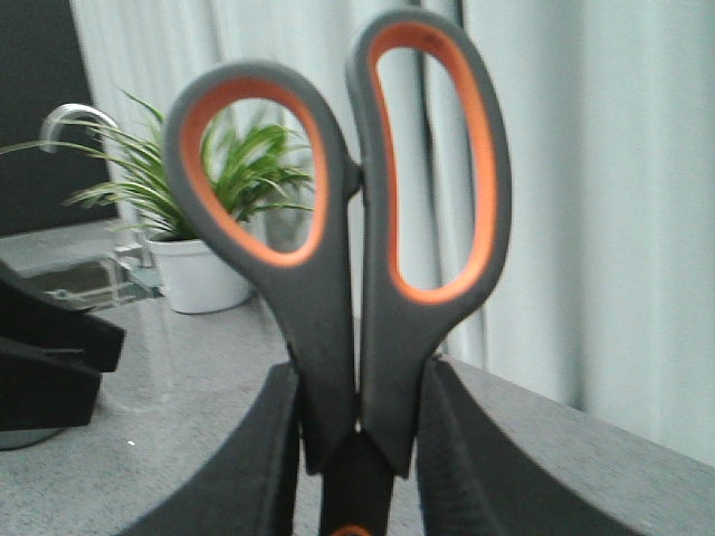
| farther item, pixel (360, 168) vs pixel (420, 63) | pixel (420, 63) |
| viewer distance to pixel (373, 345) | 10.1 cm |
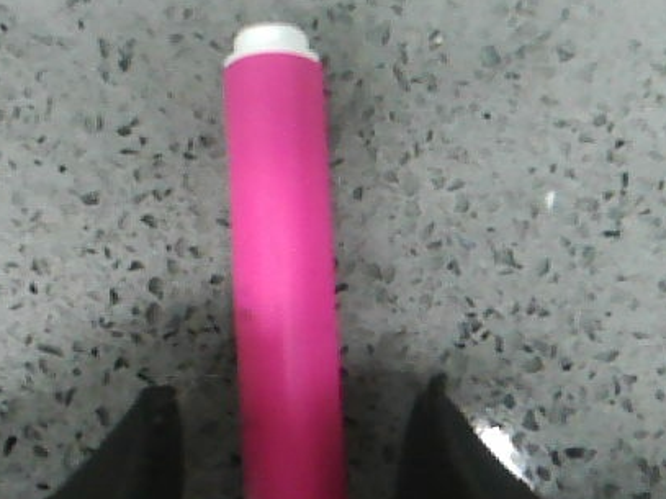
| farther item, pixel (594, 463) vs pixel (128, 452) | pixel (594, 463) |
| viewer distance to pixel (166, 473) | 9.9 cm |
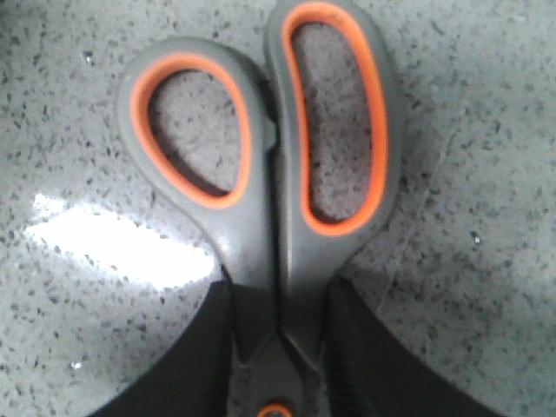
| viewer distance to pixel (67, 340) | 13.0 cm |
